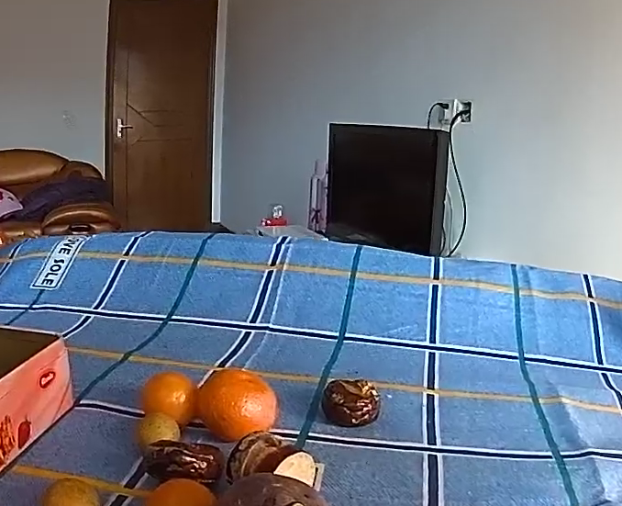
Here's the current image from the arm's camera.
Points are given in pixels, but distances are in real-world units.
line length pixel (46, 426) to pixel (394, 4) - 7 feet
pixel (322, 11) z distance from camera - 9 feet
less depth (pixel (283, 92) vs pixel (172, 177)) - pixel (283, 92)
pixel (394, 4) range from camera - 7 feet
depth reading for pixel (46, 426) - 1 foot
